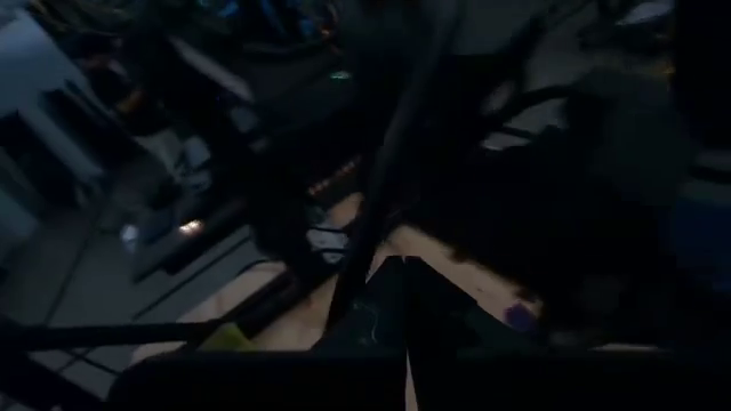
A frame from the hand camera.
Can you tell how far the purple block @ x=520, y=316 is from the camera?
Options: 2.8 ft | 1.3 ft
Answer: 1.3 ft
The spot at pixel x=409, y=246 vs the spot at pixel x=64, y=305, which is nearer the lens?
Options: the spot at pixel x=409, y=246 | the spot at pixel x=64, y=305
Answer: the spot at pixel x=409, y=246
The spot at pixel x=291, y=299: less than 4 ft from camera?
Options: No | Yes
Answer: Yes
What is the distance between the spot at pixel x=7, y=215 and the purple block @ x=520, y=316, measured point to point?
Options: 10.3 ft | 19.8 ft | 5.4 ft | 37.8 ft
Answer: 19.8 ft
